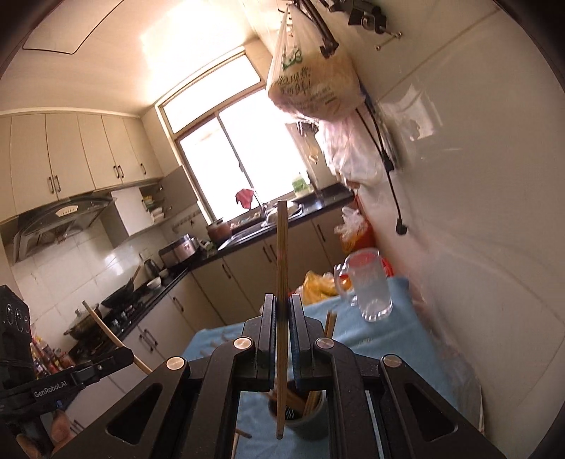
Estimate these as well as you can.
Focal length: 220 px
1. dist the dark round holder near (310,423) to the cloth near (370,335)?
0.247 m
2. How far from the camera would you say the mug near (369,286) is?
0.424 m
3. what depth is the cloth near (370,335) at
0.405 m
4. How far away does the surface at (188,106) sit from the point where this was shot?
1.863 m
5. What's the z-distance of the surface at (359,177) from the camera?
0.579 m
